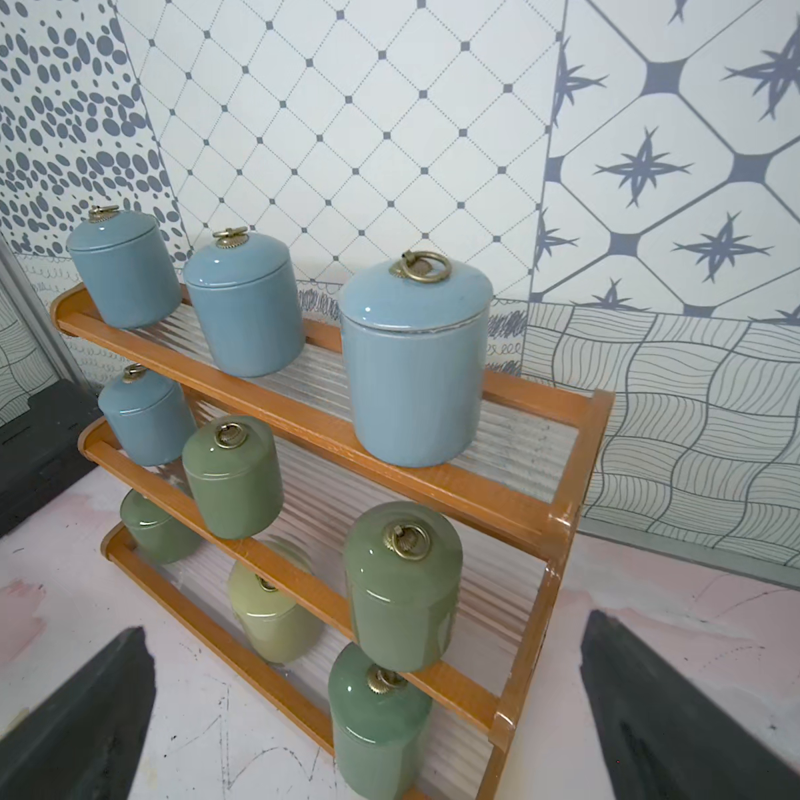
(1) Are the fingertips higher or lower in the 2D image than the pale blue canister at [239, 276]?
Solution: The fingertips are lower in the 2D image.
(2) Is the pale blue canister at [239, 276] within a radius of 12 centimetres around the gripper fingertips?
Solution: no
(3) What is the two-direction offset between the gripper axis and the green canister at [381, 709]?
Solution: Shift 11 millimetres to the right and 247 millimetres down.
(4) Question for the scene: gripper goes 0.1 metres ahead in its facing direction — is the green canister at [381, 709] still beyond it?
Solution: yes
